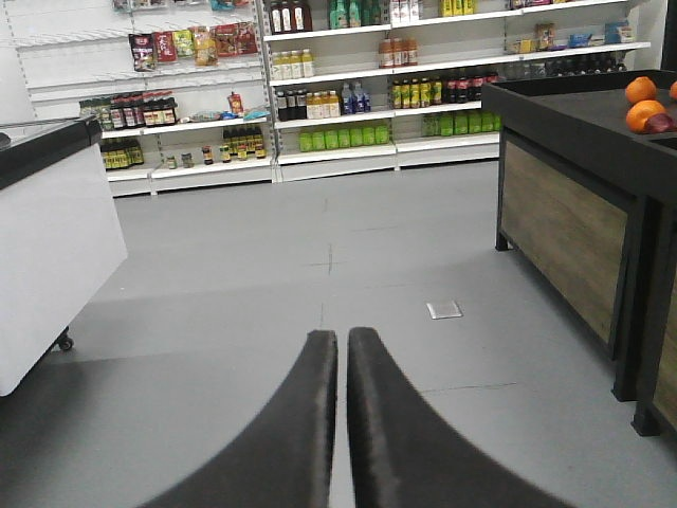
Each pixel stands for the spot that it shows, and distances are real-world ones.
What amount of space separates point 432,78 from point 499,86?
6.297ft

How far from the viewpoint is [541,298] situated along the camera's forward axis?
2023mm

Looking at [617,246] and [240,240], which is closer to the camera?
[617,246]

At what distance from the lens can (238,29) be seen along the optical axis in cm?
395.3

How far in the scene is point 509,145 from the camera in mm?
2180

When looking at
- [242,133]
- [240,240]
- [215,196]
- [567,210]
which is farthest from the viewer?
[242,133]

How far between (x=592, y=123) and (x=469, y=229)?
1.474m

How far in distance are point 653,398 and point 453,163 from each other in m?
2.940

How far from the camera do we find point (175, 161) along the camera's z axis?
13.332 ft

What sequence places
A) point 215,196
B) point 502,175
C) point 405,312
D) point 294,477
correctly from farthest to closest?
point 215,196 > point 502,175 > point 405,312 > point 294,477

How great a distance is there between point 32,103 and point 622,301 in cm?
437.0

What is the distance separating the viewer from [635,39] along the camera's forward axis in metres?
3.966

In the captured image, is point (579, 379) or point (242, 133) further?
point (242, 133)

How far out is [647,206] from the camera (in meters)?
1.199

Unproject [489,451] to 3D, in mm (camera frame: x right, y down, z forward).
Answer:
(392, 546, 1346)

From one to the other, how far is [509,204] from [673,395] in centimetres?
119.5

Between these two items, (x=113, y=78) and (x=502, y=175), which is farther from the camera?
(x=113, y=78)

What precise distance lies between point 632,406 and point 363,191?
2371mm

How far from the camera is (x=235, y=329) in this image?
203.4 centimetres

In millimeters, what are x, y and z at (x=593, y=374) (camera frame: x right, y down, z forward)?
(774, 410, 1581)

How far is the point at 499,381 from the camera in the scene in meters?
1.598

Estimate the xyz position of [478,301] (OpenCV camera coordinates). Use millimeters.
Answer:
(561, 250, 2057)

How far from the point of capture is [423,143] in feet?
13.338
